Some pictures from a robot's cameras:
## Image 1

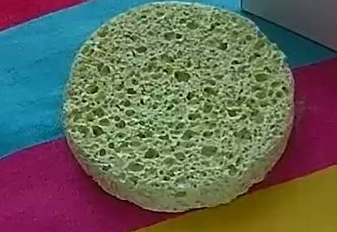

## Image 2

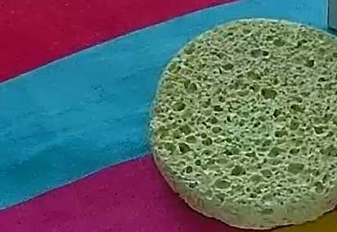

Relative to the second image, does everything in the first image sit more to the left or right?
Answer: left
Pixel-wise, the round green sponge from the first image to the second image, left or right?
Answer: right
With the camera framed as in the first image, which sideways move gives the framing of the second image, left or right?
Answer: left
